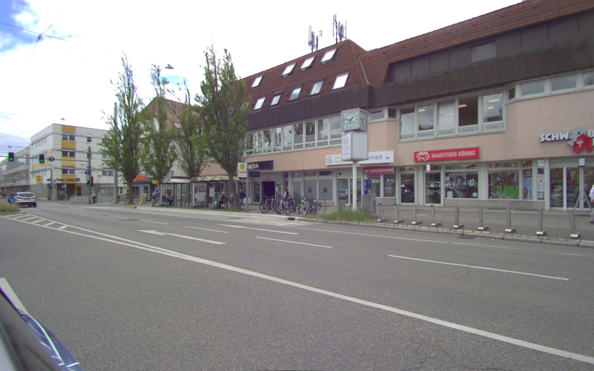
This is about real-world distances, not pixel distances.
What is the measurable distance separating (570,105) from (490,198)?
587cm

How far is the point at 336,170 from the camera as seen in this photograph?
80.4 feet

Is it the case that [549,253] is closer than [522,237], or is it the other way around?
[549,253]

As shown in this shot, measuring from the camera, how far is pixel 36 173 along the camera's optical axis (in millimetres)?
71865

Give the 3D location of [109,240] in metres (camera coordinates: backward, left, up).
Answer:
(-9.13, 5.41, -1.60)

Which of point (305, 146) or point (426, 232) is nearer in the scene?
point (426, 232)

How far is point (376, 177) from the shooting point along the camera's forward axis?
22366 millimetres

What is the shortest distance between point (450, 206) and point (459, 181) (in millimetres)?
1637

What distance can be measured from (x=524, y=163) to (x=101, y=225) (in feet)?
71.5

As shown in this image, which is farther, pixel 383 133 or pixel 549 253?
pixel 383 133

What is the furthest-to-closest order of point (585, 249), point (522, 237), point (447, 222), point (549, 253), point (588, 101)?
point (588, 101)
point (447, 222)
point (522, 237)
point (585, 249)
point (549, 253)

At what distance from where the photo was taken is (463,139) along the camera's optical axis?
18553 millimetres

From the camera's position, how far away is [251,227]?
12.6 meters

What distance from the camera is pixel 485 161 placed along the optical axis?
60.7ft

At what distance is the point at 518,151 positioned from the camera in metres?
16.3

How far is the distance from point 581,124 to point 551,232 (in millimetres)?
8787

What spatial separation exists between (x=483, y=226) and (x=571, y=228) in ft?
8.34

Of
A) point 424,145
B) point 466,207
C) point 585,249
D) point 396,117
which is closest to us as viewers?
point 585,249

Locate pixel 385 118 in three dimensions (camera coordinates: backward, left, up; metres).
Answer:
(-21.35, -6.46, 4.41)

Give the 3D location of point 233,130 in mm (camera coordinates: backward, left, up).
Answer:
(-22876, 4401, 3910)

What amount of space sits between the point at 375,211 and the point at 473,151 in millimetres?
8061

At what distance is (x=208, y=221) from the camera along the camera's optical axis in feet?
50.1

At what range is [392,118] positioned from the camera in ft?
70.0
